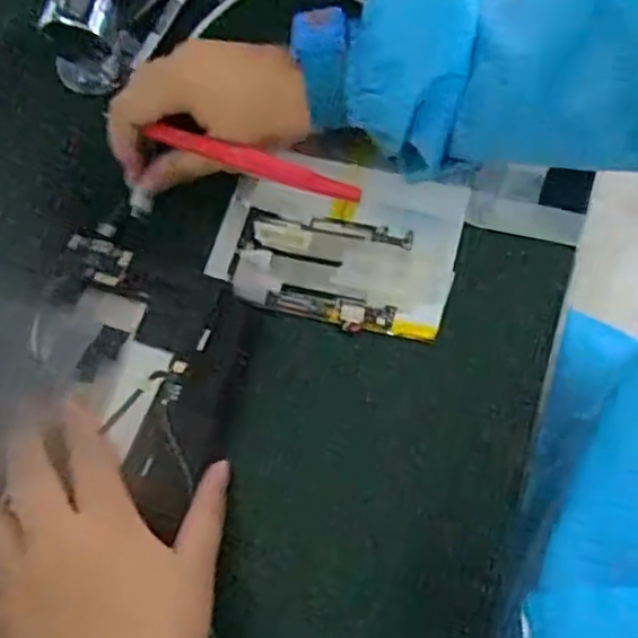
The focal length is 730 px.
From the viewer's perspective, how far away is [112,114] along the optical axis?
1.254 feet

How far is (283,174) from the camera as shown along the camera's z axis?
0.369 metres

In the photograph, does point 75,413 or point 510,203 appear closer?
point 75,413

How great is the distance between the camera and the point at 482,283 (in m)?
0.375

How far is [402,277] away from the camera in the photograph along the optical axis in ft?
1.237

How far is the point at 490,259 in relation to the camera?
0.381m

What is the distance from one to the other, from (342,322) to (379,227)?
58mm

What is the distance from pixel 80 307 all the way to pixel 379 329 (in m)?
0.152

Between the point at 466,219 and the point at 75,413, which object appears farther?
the point at 466,219

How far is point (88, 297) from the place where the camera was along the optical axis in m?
0.372

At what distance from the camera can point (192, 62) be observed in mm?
379

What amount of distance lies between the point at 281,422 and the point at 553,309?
0.479ft

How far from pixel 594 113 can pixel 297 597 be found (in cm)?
26.3

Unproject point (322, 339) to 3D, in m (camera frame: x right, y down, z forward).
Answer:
(0.002, 0.010, 0.369)

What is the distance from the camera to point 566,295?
1.209 feet

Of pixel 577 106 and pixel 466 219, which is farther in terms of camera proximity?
pixel 466 219

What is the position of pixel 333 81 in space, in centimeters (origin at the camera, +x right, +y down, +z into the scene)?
(0.7, -12.0, 37.1)

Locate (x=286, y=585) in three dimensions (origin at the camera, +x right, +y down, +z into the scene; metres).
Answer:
(-0.015, 0.120, 0.332)

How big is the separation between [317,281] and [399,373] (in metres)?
0.064

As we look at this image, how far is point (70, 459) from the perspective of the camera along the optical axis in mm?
328

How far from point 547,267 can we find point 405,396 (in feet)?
0.330
